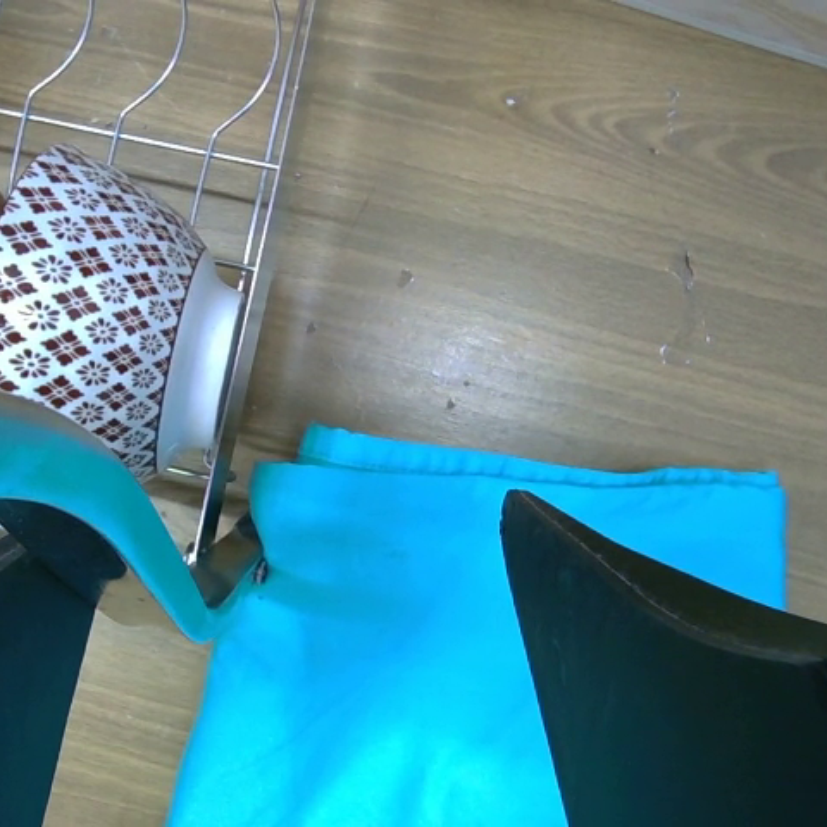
- How far are the fingers' ends from the teal cloth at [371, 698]?
(1) 2 inches (2) 6 inches (3) 11 inches (4) 3 inches
- (2) 6 inches
- In which direction and by how much should the end effector translate sideways to align with the cup at [104, 309]?
(1) right by 2 inches (2) left by 2 inches
- (2) left by 2 inches
- How much further along its pointing direction must the tool tip go to reach the level of the cup at [104, 309]? Roughly is fine.
- 2 inches
